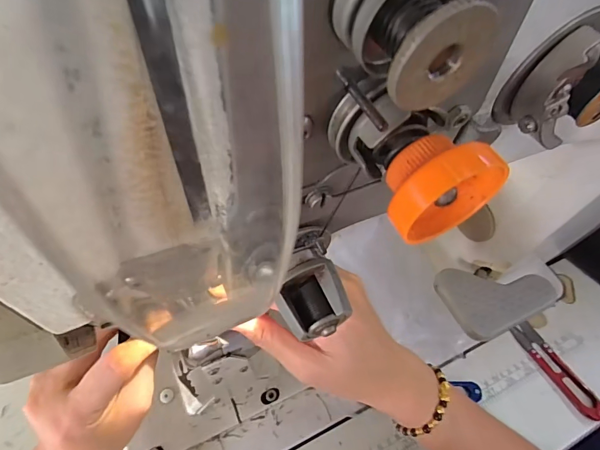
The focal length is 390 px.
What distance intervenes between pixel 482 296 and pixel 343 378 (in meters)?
0.20

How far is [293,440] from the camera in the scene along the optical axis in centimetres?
37.1

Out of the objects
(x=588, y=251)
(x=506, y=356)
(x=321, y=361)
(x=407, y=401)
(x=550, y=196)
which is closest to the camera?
(x=321, y=361)

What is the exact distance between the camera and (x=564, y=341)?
0.43 meters

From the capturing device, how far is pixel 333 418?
1.247ft

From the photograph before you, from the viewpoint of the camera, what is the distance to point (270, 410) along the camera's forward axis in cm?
38.0

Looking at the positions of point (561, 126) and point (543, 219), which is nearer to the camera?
point (561, 126)

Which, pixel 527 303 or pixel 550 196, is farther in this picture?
pixel 527 303

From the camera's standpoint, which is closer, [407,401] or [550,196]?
[407,401]

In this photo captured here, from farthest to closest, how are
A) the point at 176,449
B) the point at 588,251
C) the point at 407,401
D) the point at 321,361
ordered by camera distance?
the point at 588,251 → the point at 176,449 → the point at 407,401 → the point at 321,361

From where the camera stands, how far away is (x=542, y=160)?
0.27 m

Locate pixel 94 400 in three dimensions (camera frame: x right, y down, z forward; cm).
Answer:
(-10.3, 8.8, 19.6)

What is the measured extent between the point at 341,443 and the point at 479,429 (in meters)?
0.14

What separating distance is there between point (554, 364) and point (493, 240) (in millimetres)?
171

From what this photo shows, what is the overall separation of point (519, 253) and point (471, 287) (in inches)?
2.07

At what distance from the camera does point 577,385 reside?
39.1 cm

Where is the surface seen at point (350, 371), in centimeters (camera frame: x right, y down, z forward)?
(3.0, 8.7, 23.2)

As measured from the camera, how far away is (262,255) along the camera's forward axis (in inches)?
4.56

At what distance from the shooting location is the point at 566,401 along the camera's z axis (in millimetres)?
388

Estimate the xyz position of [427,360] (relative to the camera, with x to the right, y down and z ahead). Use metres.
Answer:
(0.136, 0.145, 0.421)

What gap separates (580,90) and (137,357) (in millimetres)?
221

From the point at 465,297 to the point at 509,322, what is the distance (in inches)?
1.75

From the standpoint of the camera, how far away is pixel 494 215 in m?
0.33
